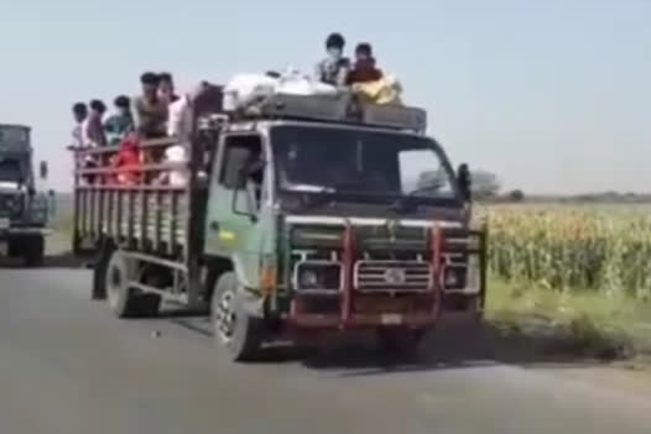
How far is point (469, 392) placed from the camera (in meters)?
10.7

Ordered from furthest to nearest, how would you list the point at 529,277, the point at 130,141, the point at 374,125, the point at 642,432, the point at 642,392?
the point at 529,277, the point at 130,141, the point at 374,125, the point at 642,392, the point at 642,432

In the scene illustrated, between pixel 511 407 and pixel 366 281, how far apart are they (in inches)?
86.4

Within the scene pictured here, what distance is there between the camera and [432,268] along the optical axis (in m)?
12.0

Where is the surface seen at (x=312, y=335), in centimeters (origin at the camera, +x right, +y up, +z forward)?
(-13, -118, 1285)

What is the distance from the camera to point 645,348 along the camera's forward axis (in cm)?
1347

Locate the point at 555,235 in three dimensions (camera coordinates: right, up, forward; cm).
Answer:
(384, -31, 2186)

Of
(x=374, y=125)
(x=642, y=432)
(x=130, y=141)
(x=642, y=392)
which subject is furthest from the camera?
(x=130, y=141)

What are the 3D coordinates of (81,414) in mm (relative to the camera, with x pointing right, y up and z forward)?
(-1759, -1426, 9285)

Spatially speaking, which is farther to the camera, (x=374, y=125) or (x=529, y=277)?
(x=529, y=277)

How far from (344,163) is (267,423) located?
4.04 m

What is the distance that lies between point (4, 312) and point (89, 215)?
1.94m

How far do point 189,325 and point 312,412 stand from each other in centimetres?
621

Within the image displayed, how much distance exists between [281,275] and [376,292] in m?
0.90

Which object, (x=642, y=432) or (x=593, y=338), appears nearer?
(x=642, y=432)

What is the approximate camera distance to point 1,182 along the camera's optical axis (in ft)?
90.5

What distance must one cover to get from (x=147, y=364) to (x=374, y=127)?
3.27 meters

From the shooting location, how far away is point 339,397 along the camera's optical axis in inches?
406

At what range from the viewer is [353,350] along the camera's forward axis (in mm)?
13363

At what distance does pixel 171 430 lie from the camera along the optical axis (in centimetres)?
873

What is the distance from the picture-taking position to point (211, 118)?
539 inches

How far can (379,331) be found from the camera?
12886 mm

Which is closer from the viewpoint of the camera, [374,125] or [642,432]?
[642,432]
